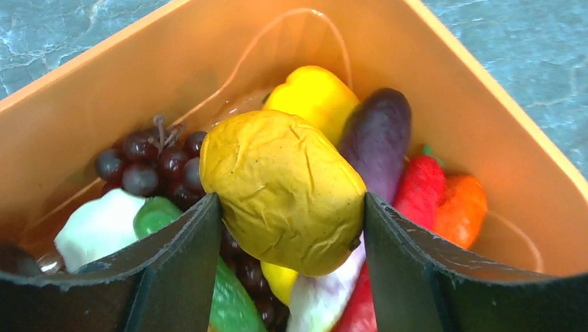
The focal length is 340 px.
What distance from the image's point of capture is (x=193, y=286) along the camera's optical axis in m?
0.102

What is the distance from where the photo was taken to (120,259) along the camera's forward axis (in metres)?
0.080

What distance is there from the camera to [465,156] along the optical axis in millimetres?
221

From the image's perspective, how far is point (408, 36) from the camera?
0.638 feet

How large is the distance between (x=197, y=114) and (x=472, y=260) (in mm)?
232

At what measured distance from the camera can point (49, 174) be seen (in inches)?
7.53

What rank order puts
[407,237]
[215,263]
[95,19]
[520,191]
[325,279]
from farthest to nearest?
[95,19], [520,191], [325,279], [215,263], [407,237]

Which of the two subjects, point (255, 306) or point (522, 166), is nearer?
point (522, 166)

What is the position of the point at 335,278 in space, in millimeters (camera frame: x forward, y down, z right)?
(180, 60, 22)

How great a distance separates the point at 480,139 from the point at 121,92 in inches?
8.29

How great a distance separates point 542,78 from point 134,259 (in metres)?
0.492

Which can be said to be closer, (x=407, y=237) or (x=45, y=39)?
(x=407, y=237)

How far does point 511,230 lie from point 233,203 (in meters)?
0.194

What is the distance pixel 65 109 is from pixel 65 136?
0.87 inches

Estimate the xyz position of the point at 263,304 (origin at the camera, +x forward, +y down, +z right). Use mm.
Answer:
(247, 101, -22)

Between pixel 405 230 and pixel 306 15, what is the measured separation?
0.561 ft

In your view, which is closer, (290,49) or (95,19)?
(290,49)

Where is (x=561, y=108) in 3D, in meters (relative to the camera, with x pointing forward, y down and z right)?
(0.401, -0.070, 0.327)

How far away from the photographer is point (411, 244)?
89 millimetres

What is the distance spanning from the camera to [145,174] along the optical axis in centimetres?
20.1

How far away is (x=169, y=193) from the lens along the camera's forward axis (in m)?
0.212

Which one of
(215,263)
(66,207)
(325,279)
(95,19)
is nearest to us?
(215,263)

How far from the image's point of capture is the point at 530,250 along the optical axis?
21.3cm
